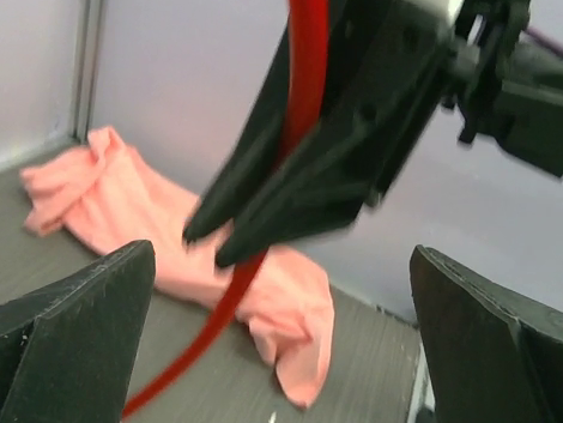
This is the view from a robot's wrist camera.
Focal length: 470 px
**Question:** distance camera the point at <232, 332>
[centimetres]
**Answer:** 63.7 centimetres.

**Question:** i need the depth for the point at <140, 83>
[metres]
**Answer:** 0.823 metres.

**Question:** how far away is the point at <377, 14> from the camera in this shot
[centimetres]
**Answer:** 18.4 centimetres.

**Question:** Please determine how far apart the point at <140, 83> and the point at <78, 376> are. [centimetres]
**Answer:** 79.8 centimetres.

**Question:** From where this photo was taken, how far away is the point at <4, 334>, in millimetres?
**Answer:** 76 millimetres.

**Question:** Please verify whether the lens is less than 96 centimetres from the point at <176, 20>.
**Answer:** Yes.

